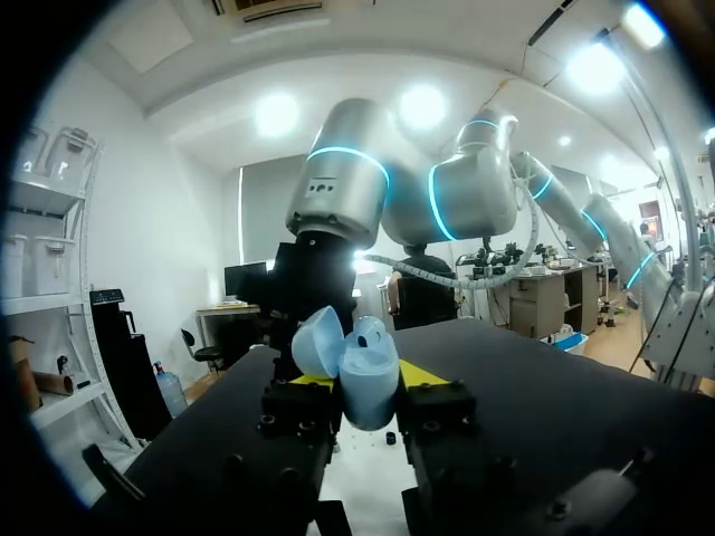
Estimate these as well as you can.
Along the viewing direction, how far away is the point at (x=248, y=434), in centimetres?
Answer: 21.9 cm
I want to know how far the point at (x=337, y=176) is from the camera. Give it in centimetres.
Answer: 20.2 cm
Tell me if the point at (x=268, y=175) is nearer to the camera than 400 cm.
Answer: Yes
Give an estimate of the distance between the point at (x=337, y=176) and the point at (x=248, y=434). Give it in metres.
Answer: 0.321 m
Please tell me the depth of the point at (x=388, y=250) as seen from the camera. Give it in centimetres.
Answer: 269.3 cm
